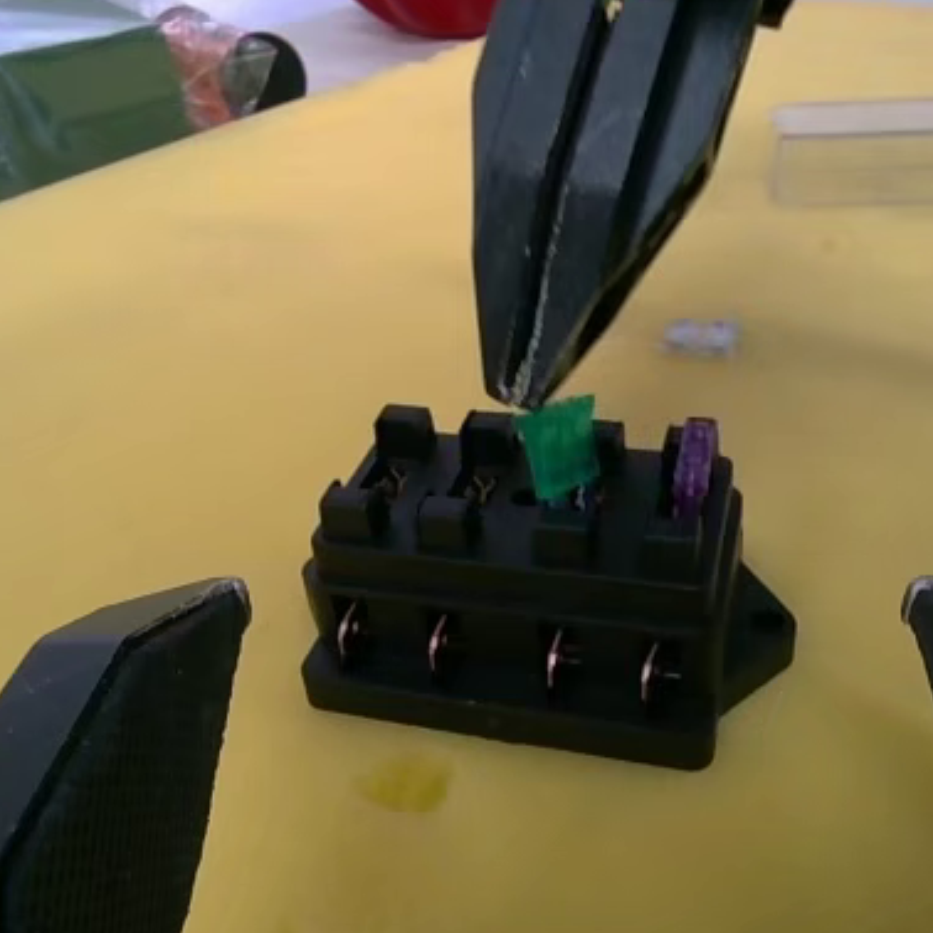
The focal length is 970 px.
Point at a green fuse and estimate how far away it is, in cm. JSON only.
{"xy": [561, 435], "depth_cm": 14.1}
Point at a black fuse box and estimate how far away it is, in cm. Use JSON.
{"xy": [593, 623], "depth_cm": 13.8}
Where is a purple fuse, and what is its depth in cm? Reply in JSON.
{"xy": [697, 447], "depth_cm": 13.5}
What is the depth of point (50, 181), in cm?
46.7
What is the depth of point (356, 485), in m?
0.153
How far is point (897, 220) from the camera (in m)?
0.295
